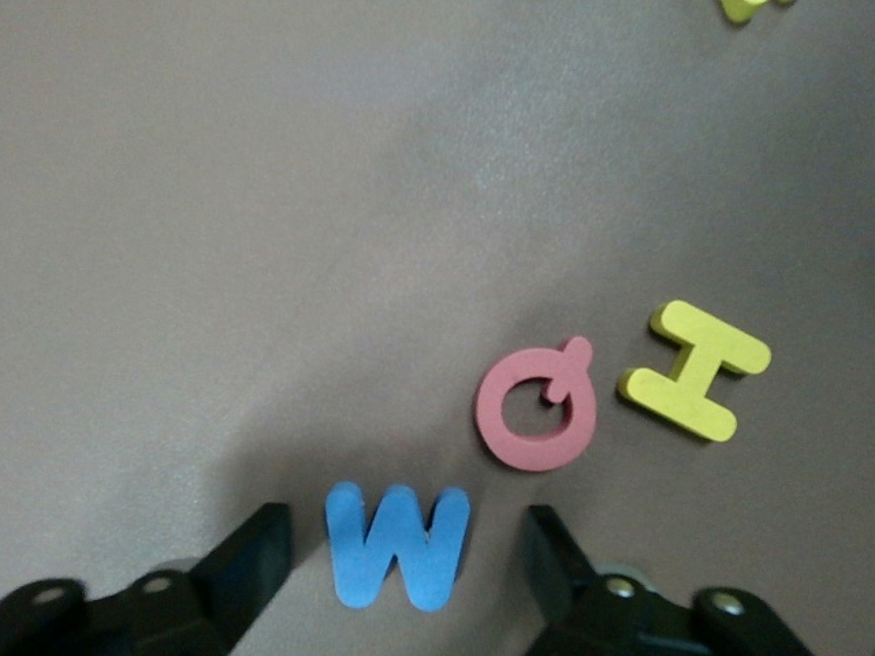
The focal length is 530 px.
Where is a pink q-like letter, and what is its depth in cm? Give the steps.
Pixel: (563, 368)
Endpoints: (531, 348), (540, 471)
Apparent size = √((540 − 531)² + (471 − 348)²) = 123 px
Real size ≈ 3.3 cm
Distance from the camera = focal length × real size ÷ apparent size = 530 × 3.3 ÷ 123 = 14.2 cm
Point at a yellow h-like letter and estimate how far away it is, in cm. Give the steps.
Pixel: (715, 345)
Endpoints: (670, 420), (720, 320)
Apparent size = √((720 − 670)² + (420 − 320)²) = 112 px
Real size ≈ 3.0 cm
Distance from the camera = focal length × real size ÷ apparent size = 530 × 3.0 ÷ 112 = 14.2 cm
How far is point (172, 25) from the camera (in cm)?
14.7
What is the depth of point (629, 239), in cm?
14.7
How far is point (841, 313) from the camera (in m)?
0.148
